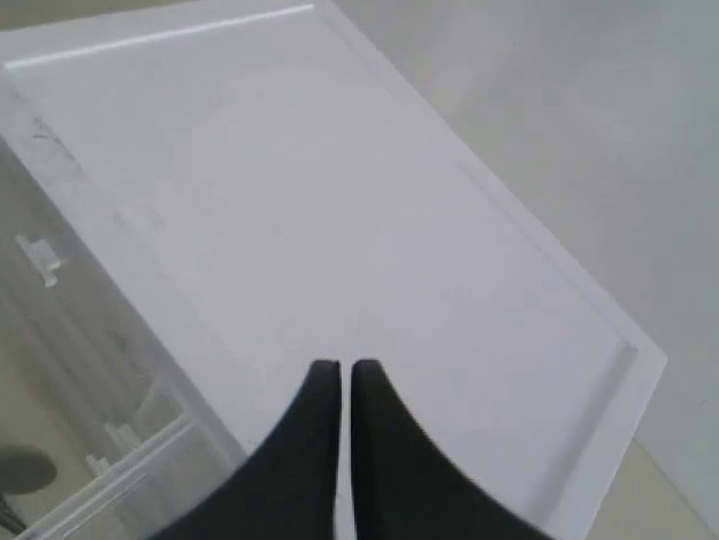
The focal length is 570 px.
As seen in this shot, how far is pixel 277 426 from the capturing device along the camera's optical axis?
0.293 feet

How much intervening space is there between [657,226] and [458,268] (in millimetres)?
312

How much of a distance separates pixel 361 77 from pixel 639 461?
0.538 m

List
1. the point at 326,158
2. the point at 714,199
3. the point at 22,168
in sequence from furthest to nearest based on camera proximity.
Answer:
the point at 714,199, the point at 326,158, the point at 22,168

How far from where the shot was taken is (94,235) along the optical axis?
23.3 cm

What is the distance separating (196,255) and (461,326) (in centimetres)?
14.5

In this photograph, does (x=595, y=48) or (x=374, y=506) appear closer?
(x=374, y=506)

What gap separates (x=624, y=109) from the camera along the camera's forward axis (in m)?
0.518

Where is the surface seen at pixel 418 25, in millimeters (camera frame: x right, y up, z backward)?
(66, 274, -629)

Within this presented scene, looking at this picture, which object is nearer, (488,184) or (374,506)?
(374,506)

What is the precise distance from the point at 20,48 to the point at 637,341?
0.382 m

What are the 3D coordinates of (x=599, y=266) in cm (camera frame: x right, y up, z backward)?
(25.5, 0.4, -60.6)

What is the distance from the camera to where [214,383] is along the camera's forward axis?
0.744ft

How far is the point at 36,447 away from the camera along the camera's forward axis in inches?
15.48

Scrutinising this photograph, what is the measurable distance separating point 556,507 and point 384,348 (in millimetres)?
109

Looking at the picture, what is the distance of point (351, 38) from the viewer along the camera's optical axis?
1.301 ft

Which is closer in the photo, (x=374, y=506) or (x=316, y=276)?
(x=374, y=506)

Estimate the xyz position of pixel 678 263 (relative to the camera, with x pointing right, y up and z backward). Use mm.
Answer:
(303, 7, -547)

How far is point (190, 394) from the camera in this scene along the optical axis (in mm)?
229

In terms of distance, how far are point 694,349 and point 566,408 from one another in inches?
13.46

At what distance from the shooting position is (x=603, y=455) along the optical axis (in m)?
0.305

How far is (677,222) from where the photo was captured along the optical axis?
0.531 metres

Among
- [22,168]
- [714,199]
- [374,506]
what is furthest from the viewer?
[714,199]
